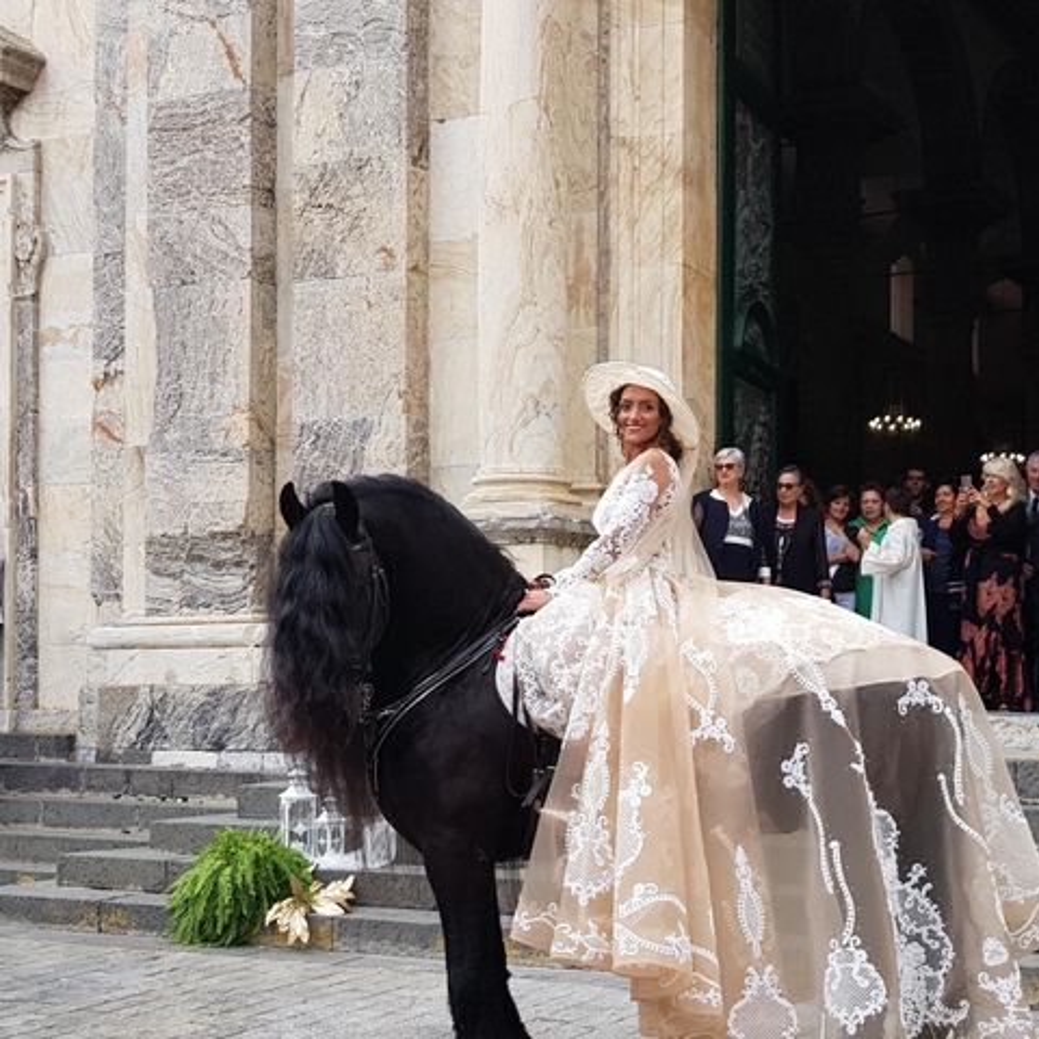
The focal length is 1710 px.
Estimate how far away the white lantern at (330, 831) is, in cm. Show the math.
Opposite edges: (327, 799), (327, 863)
True size ≈ 34.4 cm
Size in the image = 863 − 799 = 64 px
Distance = focal length × true size ÷ size in the image = 1710 × 34.4 ÷ 64 = 919.1 cm
